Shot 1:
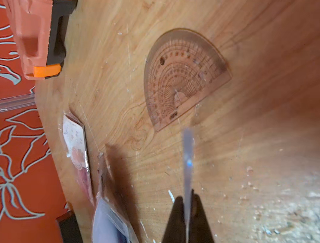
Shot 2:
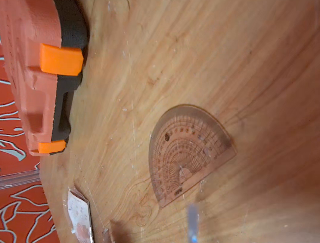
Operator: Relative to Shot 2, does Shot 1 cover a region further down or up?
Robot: down
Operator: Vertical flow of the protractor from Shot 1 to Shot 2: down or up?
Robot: down
